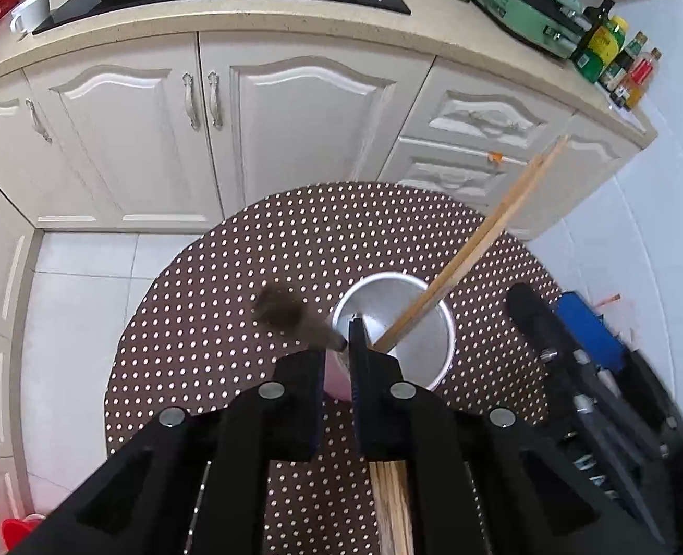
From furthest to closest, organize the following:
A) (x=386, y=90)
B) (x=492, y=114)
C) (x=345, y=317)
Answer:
(x=492, y=114) > (x=386, y=90) > (x=345, y=317)

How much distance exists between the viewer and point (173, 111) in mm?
495

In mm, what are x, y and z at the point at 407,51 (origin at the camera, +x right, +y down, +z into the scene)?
(112, -368, 426)

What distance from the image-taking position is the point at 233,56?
16.05 inches

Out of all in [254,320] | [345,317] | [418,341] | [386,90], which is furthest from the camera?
[386,90]

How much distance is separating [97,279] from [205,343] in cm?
93.4

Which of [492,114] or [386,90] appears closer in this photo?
[386,90]

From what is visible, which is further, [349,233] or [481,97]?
[481,97]

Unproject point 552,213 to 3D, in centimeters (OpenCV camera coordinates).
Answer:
(78.9, -21.9, 99.7)

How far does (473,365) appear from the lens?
0.302m

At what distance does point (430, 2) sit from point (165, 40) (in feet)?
1.734

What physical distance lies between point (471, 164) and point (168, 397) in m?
0.785

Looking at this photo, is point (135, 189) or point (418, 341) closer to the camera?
point (418, 341)

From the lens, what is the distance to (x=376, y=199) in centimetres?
35.1

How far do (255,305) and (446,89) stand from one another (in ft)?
1.693

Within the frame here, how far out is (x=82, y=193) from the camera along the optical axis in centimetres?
66.9

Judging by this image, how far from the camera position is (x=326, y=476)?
238mm

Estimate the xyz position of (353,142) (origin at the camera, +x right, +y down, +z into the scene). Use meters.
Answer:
(0.026, -0.286, 0.638)

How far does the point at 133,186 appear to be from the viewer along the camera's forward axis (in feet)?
2.258

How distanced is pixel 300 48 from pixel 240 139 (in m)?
0.249

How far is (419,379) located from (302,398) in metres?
0.132

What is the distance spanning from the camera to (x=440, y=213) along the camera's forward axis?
362 mm

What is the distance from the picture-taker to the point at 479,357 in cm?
30.6
